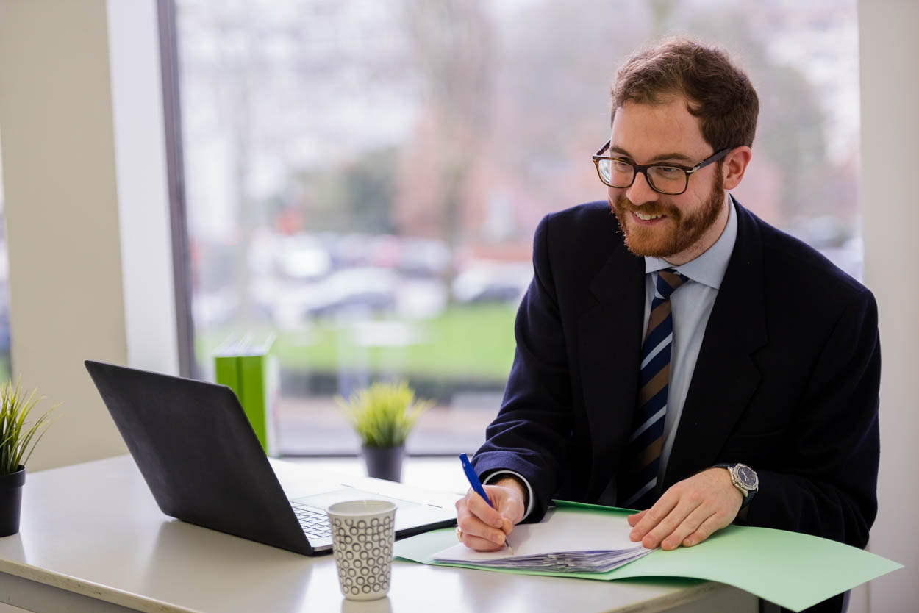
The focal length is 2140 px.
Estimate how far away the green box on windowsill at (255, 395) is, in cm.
353.0
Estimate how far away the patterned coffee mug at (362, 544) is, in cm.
238.1
